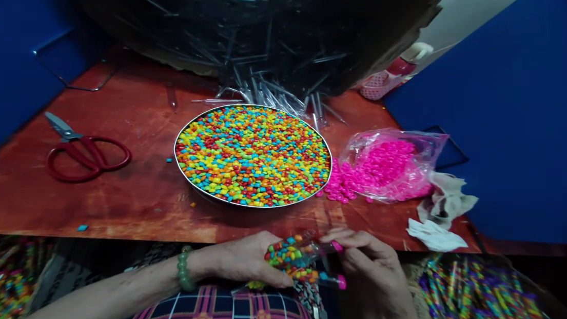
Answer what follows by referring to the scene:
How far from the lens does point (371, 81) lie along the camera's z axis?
605 mm

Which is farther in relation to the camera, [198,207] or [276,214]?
[276,214]

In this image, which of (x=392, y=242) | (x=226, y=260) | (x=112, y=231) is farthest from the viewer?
(x=392, y=242)

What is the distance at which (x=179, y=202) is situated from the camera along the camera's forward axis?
0.24m

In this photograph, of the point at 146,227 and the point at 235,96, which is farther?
the point at 235,96

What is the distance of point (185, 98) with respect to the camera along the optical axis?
363 millimetres

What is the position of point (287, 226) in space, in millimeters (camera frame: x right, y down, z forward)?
(7, 155, 281)

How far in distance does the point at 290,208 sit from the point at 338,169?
16.5 centimetres

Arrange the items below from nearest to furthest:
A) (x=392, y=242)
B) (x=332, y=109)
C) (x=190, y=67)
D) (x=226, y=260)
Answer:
(x=226, y=260)
(x=392, y=242)
(x=190, y=67)
(x=332, y=109)

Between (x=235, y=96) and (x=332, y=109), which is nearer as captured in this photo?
(x=235, y=96)

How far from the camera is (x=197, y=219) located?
240 mm

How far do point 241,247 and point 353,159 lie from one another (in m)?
0.34

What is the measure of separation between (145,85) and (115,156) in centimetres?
24.8

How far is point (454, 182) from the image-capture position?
15.62 inches

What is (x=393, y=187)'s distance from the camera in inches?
15.30

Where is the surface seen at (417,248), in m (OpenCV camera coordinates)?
(0.264, 0.235, 0.344)

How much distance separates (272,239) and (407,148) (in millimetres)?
445

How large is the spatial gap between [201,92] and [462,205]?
684 mm

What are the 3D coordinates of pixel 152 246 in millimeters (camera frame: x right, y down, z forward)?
(-285, 252, 320)

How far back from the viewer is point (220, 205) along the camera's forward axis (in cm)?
26.1

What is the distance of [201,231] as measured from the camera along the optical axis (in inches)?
9.18

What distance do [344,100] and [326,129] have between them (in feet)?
0.72

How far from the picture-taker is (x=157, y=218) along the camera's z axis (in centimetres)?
22.3
